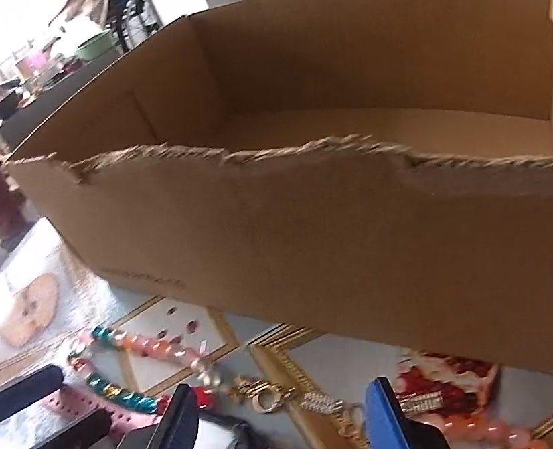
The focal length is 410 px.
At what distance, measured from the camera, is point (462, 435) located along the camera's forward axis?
0.460 feet

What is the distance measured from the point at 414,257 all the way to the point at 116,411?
17.4 centimetres

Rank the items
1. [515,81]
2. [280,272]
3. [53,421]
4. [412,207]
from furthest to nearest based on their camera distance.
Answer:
[515,81] → [53,421] → [280,272] → [412,207]

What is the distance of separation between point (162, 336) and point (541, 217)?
0.676ft

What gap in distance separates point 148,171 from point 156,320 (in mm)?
121

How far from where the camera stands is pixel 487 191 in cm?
10.1

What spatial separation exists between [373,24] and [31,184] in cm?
26.2

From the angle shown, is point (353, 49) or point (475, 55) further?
point (353, 49)

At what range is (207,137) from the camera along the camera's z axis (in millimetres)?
380

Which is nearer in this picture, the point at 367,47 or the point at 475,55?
the point at 475,55

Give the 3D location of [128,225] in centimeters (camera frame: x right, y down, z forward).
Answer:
(-7.3, -0.1, 19.5)

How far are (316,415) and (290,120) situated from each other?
264 mm

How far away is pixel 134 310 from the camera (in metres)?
0.253

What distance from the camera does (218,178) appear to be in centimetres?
14.0

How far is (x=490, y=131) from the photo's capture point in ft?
0.909

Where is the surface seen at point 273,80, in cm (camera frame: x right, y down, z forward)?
(-0.3, -13.2, 36.1)

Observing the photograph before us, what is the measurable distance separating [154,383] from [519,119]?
322mm

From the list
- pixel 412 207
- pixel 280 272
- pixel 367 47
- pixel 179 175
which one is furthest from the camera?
pixel 367 47

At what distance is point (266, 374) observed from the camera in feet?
0.634

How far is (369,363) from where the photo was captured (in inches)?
7.16

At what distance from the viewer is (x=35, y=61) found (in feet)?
4.771

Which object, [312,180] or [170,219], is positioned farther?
[170,219]

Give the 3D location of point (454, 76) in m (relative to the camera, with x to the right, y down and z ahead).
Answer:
(0.137, -0.121, 0.288)
